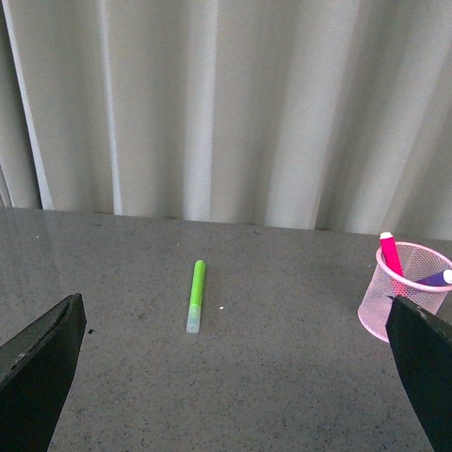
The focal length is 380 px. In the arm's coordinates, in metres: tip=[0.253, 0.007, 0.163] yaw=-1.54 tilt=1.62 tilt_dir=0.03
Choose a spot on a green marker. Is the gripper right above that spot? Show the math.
Green marker: at (193, 322)
Going straight down, the gripper lands: below the image
Error right in the image: about -0.005 m
Error up in the image: about 0.280 m
Image right, in the arm's axes = (cos(yaw), sin(yaw)) = (cos(-1.54), sin(-1.54)) = (0.031, -1.000)
Image up, in the arm's axes = (-sin(yaw), cos(yaw)) = (1.000, 0.031)
Move = error right * image right + error up * image up = -0.005 * (0.031, -1.000) + 0.280 * (1.000, 0.031) = (0.280, 0.014) m
Goal = tip + move = (0.253, 0.007) + (0.280, 0.014) = (0.533, 0.021) m
Length of the move = sqrt(0.280^2 + 0.014^2) = 0.280 m
Lined up (within 0.02 m)? 0.280 >= 0.02, so no
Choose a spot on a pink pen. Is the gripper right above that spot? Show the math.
Pink pen: at (388, 242)
Going straight down, the gripper lands: below the image
Error right in the image: about 0.217 m
Error up in the image: about 0.297 m
Image right, in the arm's axes = (cos(yaw), sin(yaw)) = (cos(-1.54), sin(-1.54)) = (0.031, -1.000)
Image up, in the arm's axes = (-sin(yaw), cos(yaw)) = (1.000, 0.031)
Move = error right * image right + error up * image up = 0.217 * (0.031, -1.000) + 0.297 * (1.000, 0.031) = (0.304, -0.208) m
Goal = tip + move = (0.253, 0.007) + (0.304, -0.208) = (0.557, -0.201) m
Length of the move = sqrt(0.304^2 + (-0.208)^2) = 0.368 m
Lined up (within 0.02 m)? 0.368 >= 0.02, so no
